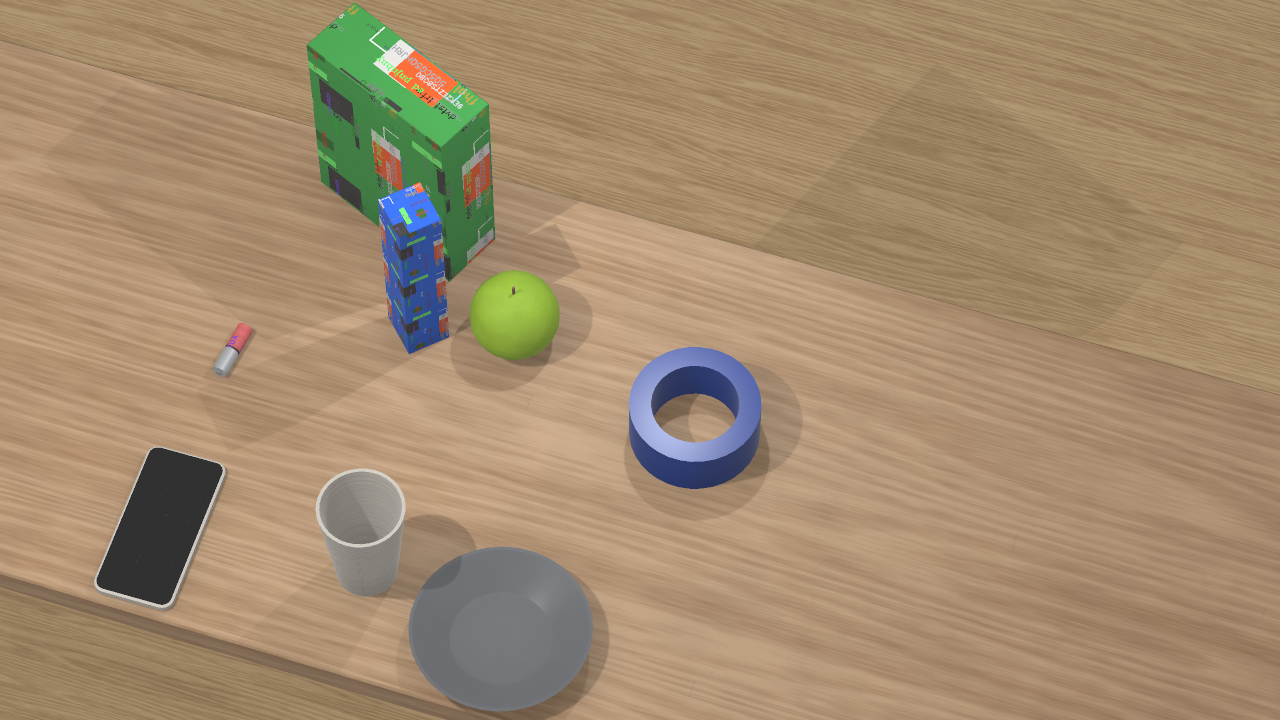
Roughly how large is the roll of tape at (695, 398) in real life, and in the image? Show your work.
True span ~ 12.4 cm
Endpoints: (695, 347), (695, 488)
Span in the image = 488 - 347 = 141 px
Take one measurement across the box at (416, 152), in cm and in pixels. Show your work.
True span ~ 21.1 cm
Endpoints: (309, 68), (493, 212)
Span in the image = sqrt((493 - 309)**2 + (212 - 68)**2) = 234 px
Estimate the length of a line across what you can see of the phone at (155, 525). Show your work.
True span ~ 7.1 cm
Endpoints: (122, 512), (197, 543)
Span in the image = sqrt((197 - 122)**2 + (543 - 512)**2) = 81 px
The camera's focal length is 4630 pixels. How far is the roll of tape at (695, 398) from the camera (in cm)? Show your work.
Distance = focal length * true span / span in the image = 4630 * 12.4 / 141 = 407.2 cm
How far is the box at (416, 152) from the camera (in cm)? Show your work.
Distance = focal length * true span / span in the image = 4630 * 21.1 / 234 = 417.5 cm
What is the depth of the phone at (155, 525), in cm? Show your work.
Distance = focal length * true span / span in the image = 4630 * 7.1 / 81 = 405.8 cm
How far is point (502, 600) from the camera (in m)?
3.94
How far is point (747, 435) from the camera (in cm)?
396.8
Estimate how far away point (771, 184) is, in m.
5.23
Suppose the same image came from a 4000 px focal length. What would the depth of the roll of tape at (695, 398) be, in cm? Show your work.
Distance = focal length * true span / span in the image = 4000 * 12.4 / 141 = 351.8 cm
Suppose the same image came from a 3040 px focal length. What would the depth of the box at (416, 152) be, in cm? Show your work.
Distance = focal length * true span / span in the image = 3040 * 21.1 / 234 = 274.1 cm
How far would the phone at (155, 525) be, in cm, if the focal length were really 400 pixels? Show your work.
Distance = focal length * true span / span in the image = 400 * 7.1 / 81 = 35.1 cm
